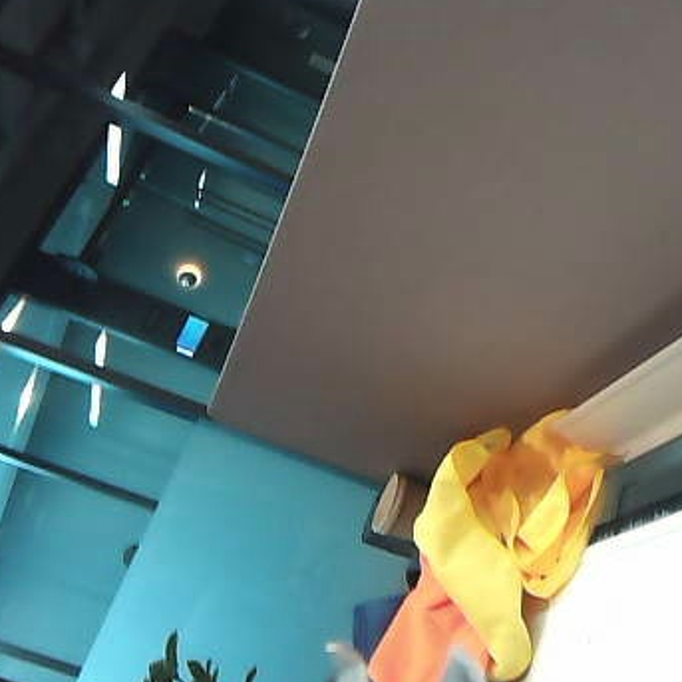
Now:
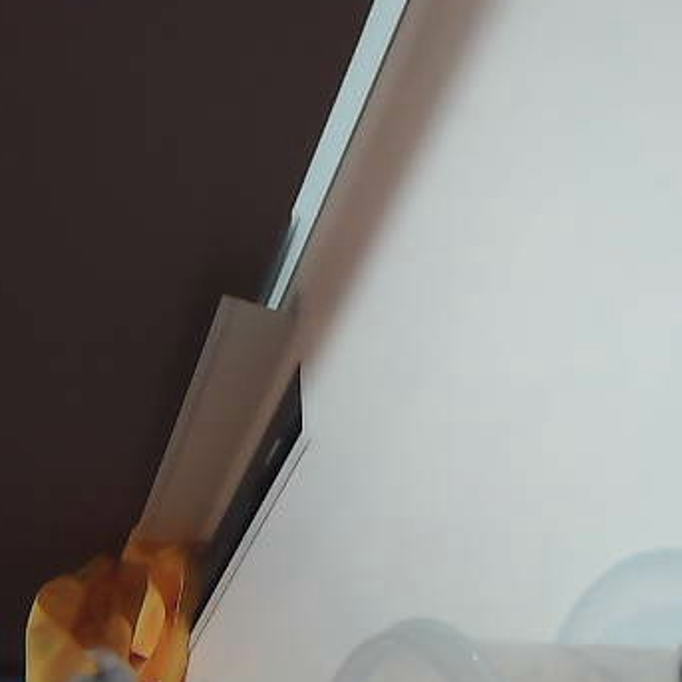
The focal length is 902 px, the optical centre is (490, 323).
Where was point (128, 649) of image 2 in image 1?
[513, 531]
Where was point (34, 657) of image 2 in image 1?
[438, 508]
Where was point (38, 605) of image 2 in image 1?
[451, 460]
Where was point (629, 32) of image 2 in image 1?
out of view
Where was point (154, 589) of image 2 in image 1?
[561, 486]
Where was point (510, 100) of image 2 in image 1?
out of view
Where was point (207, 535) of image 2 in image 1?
[625, 455]
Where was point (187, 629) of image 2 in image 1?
[587, 540]
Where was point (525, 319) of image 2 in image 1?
out of view
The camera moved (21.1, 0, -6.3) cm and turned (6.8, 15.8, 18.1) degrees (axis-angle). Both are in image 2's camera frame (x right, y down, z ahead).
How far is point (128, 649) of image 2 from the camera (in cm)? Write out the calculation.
Same point in image 1: (513, 531)
Lens distortion: small
With the camera's turn undone = (513, 531) rotated by (-6.8, -15.8, -18.1) degrees = (346, 674)
Disparity in x = 346 - 128 = 218 px
Pixels from centre = 346 - 490 = -144 px
Depth = (focal length * move right - pixels from centre * move ahead) / disparity = (902 * 21.1 - (-144) * (-6.3)) / 218 = (19032.2 - 907.2) / 218 = 18125 / 218 = 83.1 cm
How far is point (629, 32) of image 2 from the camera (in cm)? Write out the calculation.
Same point in image 1: out of view, so can't triangulate
Depth by eye ≈ 29.9 cm
